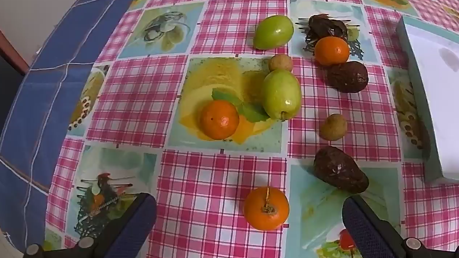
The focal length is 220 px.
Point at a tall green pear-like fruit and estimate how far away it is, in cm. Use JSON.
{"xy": [281, 94], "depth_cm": 19.0}
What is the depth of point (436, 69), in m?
0.224
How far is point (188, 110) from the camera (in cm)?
23.0
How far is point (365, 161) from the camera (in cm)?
19.2
